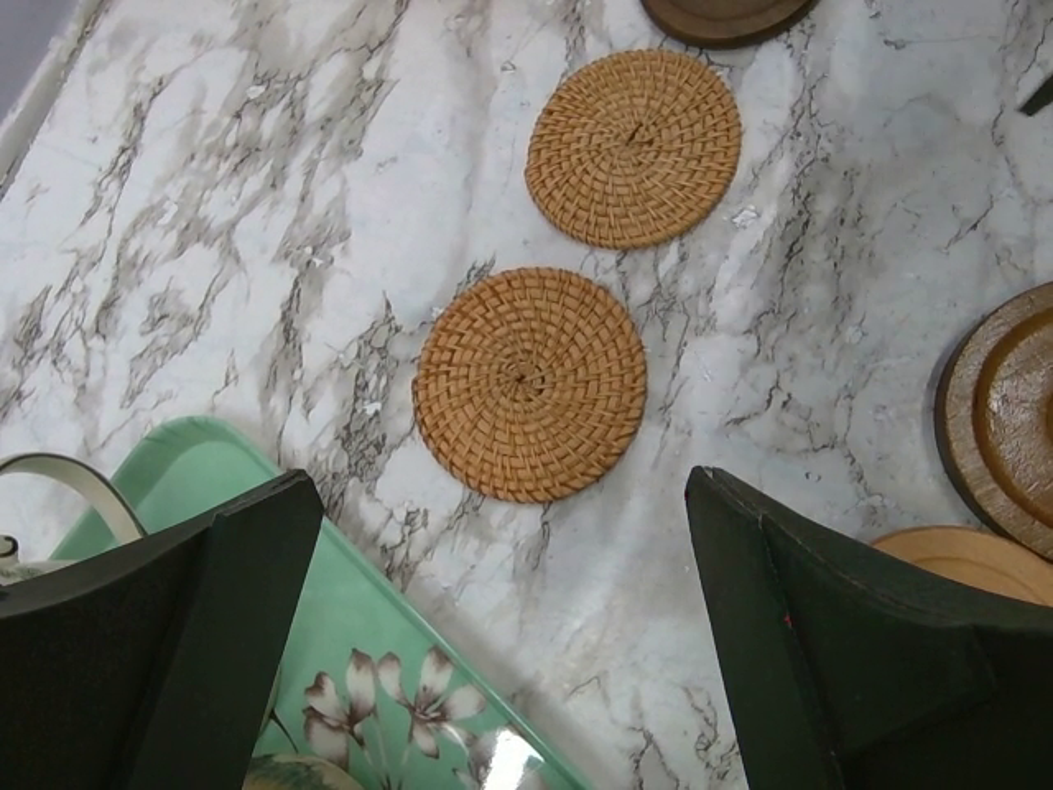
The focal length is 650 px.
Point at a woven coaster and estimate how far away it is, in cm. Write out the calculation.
Position in the image: (532, 377)
Edges: (528, 269), (528, 501)
Apparent span = 501 - 269 = 232 px
True span ≈ 10.6 cm
Distance from the camera = focal length × true span / apparent span = 650 × 10.6 / 232 = 29.7 cm
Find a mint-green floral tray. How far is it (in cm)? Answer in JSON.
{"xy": [379, 698], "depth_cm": 28.1}
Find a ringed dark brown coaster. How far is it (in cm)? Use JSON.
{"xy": [996, 382], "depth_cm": 23.8}
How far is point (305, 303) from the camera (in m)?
0.33
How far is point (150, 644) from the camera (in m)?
0.08
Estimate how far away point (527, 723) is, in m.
0.25
